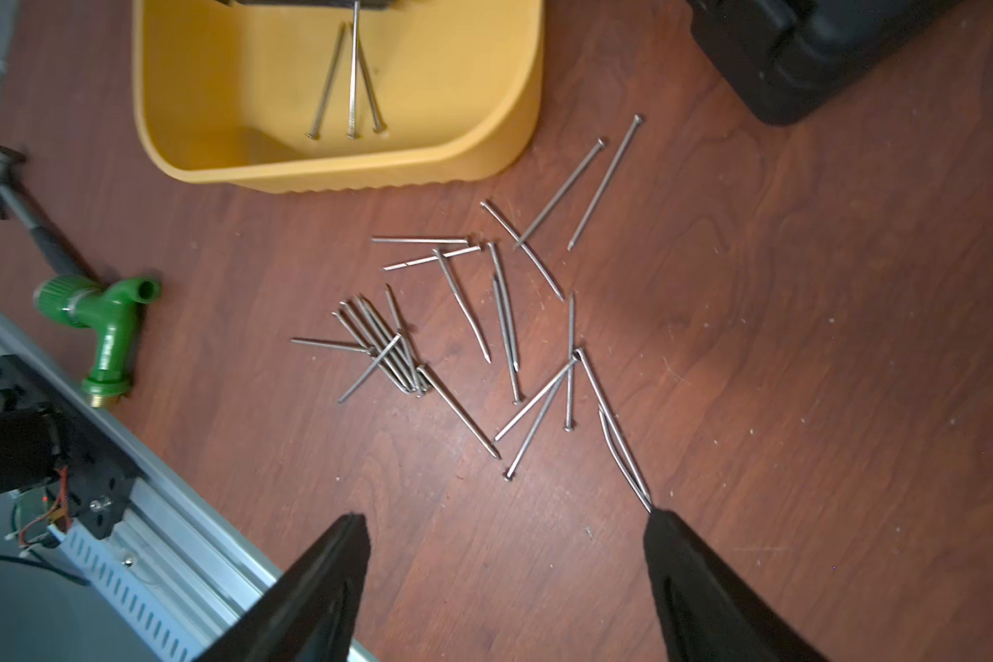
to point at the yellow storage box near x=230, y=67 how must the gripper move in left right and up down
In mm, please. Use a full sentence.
Centering the claw on the yellow storage box means moving it 197 mm left and 122 mm up.
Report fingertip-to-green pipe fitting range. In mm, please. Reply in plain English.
Straight-line range from the fingertips to the green pipe fitting: 408 mm.
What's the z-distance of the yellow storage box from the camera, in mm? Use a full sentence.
Seen from the camera, the yellow storage box lies at a depth of 260 mm.
